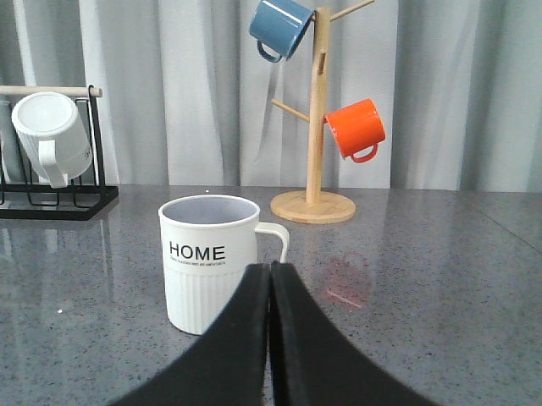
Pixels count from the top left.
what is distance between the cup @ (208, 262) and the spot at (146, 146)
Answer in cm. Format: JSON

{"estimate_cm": 52.6}

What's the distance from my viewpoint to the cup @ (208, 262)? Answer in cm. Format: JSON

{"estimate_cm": 31.5}

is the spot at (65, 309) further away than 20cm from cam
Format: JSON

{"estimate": true}

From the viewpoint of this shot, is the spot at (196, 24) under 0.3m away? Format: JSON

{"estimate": false}

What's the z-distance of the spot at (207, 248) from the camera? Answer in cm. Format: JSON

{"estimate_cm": 31.1}

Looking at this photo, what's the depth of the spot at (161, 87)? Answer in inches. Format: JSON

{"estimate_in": 29.7}

